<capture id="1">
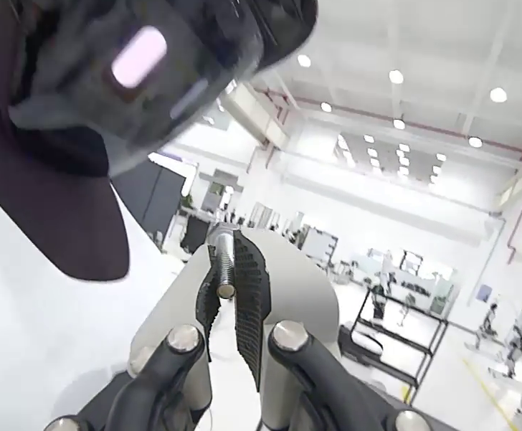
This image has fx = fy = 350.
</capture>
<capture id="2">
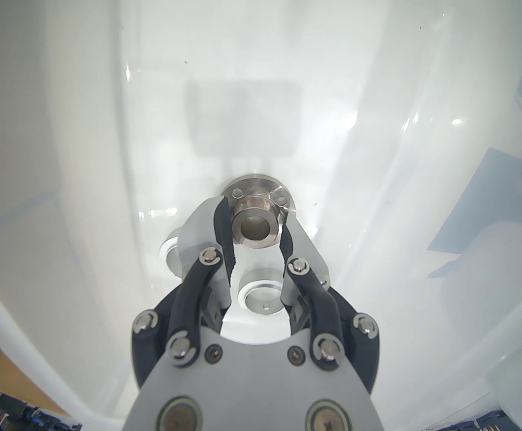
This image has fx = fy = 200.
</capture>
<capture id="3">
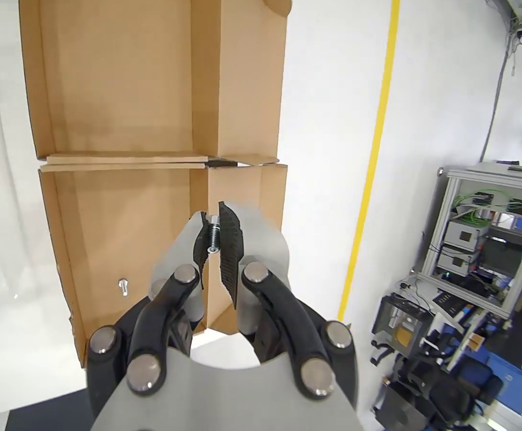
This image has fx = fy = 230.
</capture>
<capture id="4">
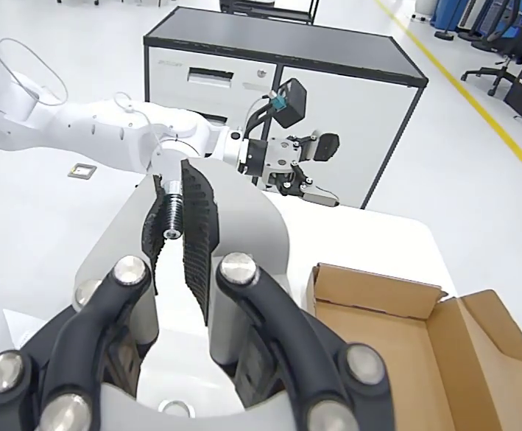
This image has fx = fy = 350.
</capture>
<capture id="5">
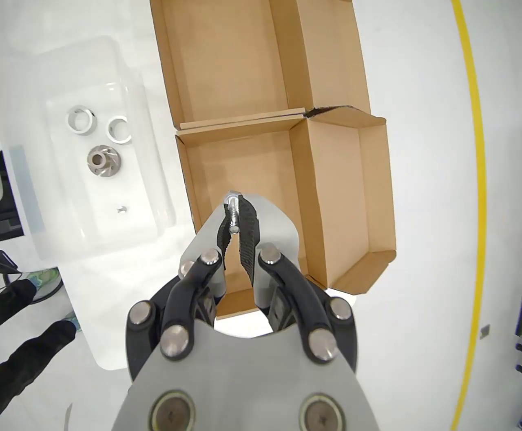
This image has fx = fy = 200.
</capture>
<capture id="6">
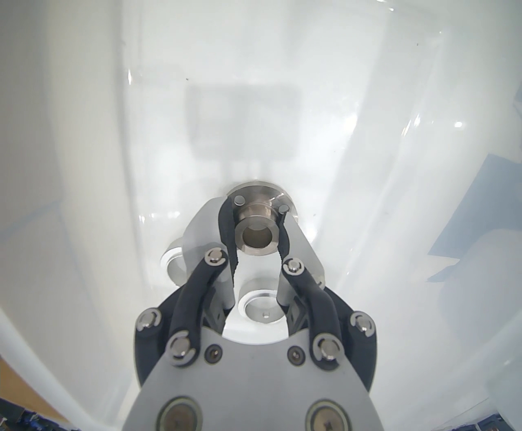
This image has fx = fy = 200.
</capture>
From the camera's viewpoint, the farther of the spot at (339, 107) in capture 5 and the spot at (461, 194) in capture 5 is the spot at (461, 194) in capture 5.
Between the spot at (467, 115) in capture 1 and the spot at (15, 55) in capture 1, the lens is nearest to the spot at (15, 55) in capture 1.
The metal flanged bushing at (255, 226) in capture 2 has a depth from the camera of 0.13 m.
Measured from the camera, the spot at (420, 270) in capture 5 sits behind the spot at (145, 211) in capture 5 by 0.72 m.
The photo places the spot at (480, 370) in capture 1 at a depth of 5.54 m.
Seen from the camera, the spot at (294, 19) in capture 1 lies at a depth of 0.24 m.
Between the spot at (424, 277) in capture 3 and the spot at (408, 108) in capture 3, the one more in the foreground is the spot at (408, 108) in capture 3.
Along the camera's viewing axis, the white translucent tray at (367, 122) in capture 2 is 0.11 m out.
